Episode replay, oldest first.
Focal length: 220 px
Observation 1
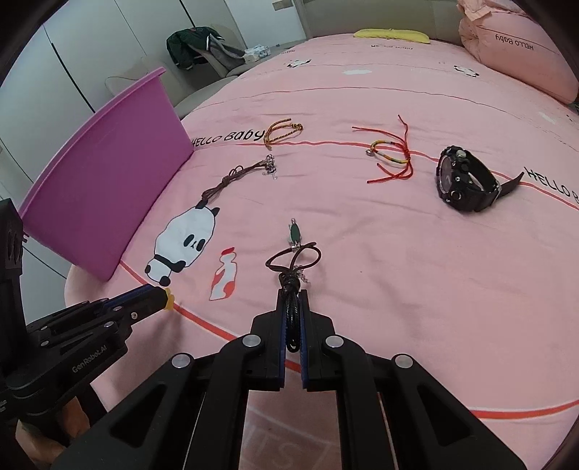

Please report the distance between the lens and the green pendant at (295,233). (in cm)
18.9 cm
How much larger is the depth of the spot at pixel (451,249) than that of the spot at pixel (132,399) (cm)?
10.3 cm
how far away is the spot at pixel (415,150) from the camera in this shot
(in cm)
21.5 cm
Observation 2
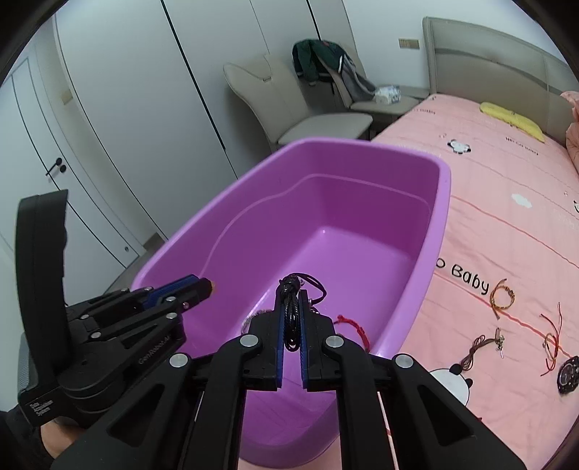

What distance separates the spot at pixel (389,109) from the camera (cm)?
96.2 cm
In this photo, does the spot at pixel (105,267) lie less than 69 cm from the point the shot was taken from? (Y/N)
N
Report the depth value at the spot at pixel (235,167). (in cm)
113.5 cm
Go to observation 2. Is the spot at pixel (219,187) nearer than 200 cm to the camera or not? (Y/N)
Y
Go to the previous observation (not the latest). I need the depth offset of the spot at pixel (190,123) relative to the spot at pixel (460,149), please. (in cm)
35.5 cm
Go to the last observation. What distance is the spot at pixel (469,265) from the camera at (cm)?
30.0 cm
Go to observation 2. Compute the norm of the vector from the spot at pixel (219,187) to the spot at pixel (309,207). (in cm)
87.7 cm
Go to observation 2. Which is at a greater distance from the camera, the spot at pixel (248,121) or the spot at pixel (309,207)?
The spot at pixel (248,121)
